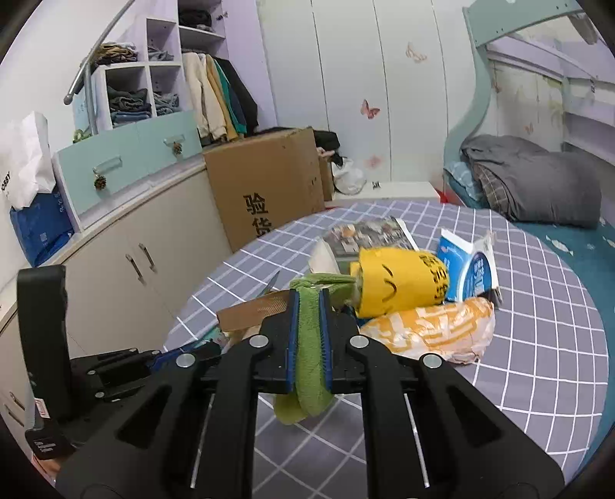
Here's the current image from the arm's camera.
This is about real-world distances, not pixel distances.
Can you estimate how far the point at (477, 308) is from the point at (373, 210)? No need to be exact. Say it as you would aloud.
Thirty-one centimetres
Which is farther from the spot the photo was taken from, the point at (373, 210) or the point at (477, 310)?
The point at (373, 210)
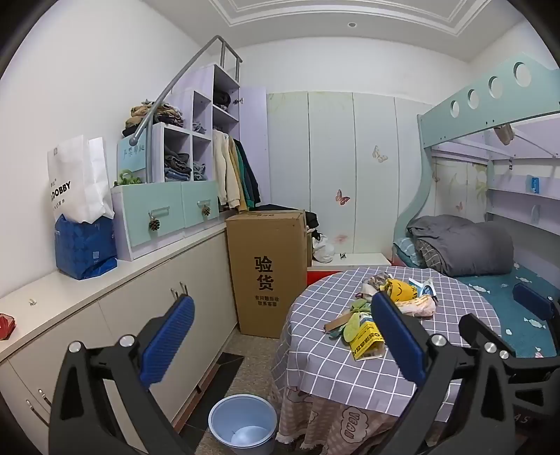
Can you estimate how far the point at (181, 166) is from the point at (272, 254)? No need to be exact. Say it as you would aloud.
Seventy-one centimetres
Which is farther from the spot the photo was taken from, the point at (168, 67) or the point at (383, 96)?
The point at (383, 96)
